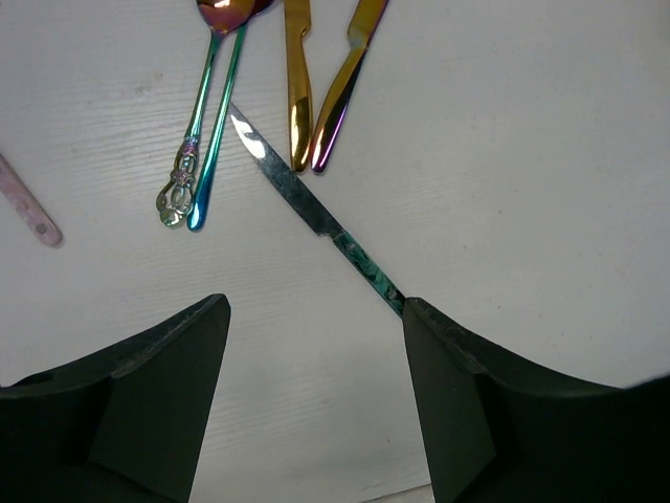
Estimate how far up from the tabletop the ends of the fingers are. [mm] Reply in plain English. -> The fingertips are 143 mm off the tabletop.
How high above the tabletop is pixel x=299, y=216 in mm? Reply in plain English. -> Relative to the tabletop, the height of pixel x=299, y=216 is 0 mm.
